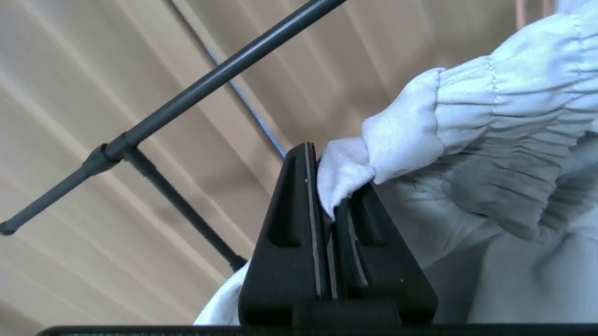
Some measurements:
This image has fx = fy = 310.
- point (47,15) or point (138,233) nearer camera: Point (47,15)
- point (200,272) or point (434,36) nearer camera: Point (434,36)
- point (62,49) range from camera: 0.533 metres
